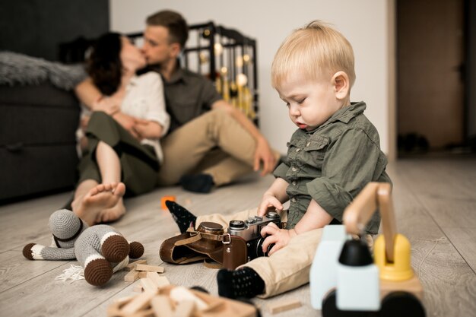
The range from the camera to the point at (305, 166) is 1.54 m.
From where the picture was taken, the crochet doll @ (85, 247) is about 1.45 m away.
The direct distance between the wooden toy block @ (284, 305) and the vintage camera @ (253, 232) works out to 0.27 m.
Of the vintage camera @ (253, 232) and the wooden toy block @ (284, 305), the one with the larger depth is the vintage camera.
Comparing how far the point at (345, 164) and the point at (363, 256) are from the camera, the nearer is the point at (363, 256).
